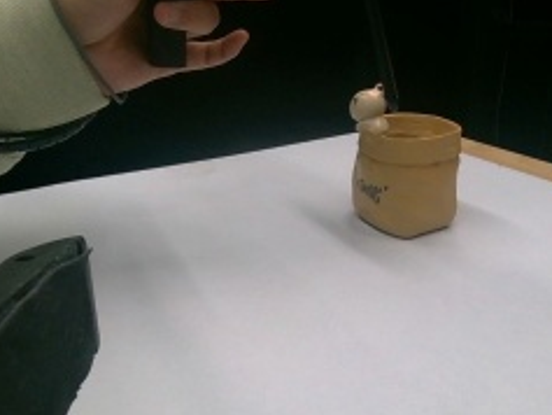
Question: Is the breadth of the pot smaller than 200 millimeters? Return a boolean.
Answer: true

